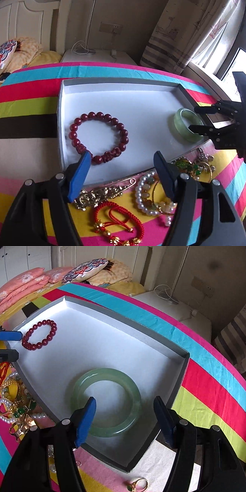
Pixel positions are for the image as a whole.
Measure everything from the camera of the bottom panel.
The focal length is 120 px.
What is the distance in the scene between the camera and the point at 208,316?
0.634 m

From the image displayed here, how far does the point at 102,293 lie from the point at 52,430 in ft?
1.135

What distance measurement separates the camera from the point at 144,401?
138 mm

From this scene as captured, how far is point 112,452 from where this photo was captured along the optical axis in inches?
3.93

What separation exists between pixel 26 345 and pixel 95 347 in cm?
13.5

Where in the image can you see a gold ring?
[138,485]

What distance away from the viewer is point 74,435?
65 mm

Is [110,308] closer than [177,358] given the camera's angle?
No

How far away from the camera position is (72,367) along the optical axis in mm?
151

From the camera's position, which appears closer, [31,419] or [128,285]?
[31,419]

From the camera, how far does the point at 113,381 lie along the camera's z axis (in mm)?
142

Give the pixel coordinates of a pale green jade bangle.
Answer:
[106, 404]

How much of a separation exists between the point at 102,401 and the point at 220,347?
25.01 inches

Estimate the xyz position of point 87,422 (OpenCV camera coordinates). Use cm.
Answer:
(-2.9, 4.3, 8.6)

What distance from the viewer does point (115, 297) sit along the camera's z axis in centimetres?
27.6

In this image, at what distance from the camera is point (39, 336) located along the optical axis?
0.175 metres

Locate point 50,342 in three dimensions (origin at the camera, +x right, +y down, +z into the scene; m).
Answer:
(-0.124, -0.046, 0.169)

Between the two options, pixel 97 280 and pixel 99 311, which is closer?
pixel 99 311

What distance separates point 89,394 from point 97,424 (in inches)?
1.44
